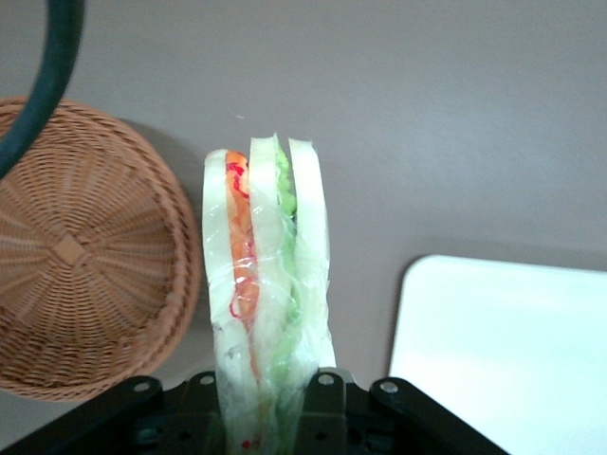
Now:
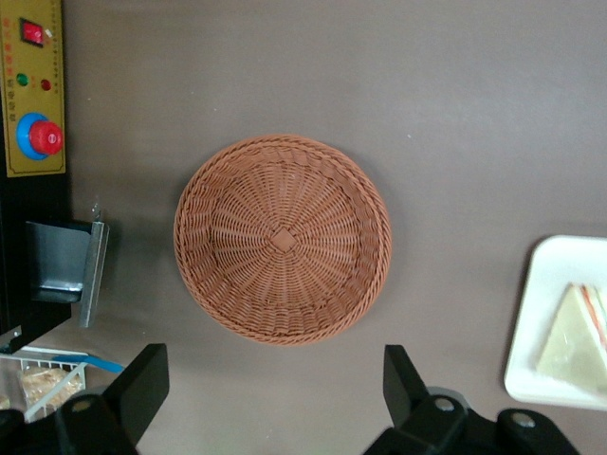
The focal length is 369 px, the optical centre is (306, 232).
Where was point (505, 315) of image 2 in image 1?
[376, 359]
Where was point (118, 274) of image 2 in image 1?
out of view
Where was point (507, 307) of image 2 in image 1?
[378, 348]
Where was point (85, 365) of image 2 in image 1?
out of view
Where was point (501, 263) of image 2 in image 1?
[366, 289]
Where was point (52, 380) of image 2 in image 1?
out of view
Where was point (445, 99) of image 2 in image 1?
[283, 69]
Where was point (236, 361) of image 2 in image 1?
[18, 423]
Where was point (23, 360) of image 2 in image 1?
out of view
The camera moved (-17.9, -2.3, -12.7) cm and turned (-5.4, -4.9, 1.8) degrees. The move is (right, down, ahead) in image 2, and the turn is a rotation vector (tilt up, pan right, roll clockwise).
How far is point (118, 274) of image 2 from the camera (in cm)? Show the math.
Same point in image 1: out of view, so can't triangulate
Depth ~ 58.4 cm
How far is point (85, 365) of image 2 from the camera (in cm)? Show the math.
Same point in image 1: out of view, so can't triangulate
Depth ~ 61.3 cm
